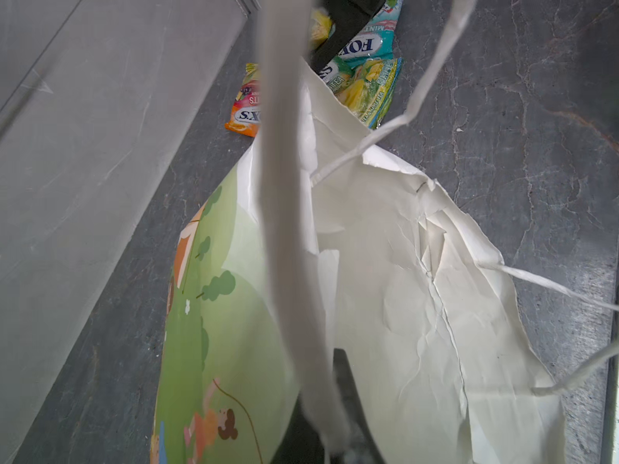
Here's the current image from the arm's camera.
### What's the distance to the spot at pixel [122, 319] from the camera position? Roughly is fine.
483 millimetres

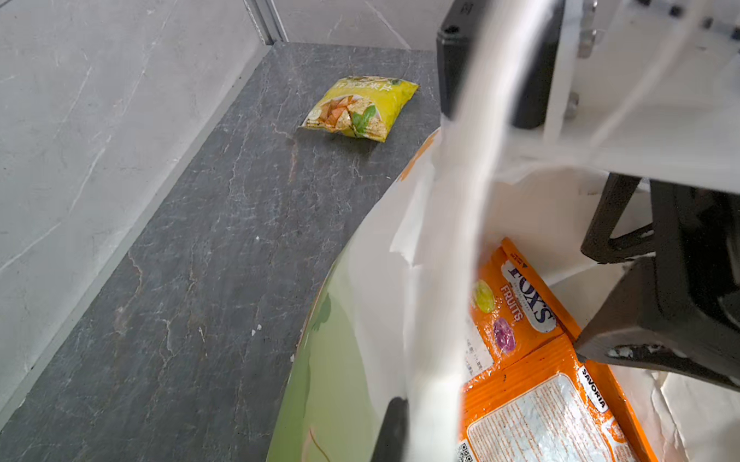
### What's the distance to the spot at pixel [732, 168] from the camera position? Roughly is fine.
75 millimetres

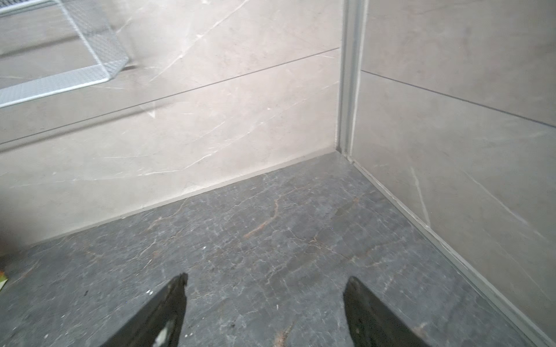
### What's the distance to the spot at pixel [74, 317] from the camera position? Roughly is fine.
330 millimetres

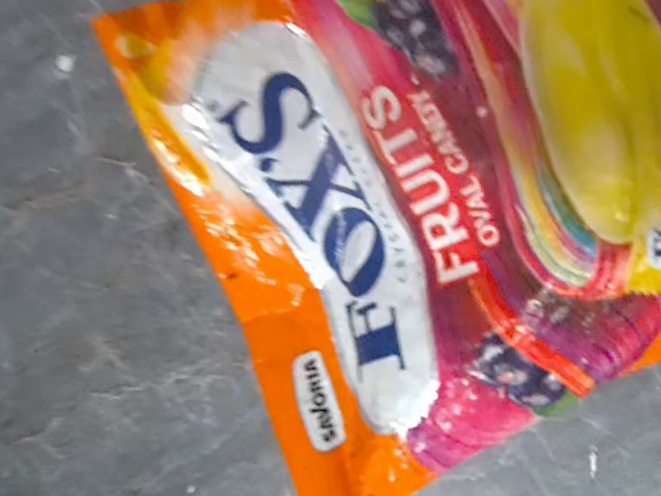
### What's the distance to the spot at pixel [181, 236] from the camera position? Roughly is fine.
194 millimetres

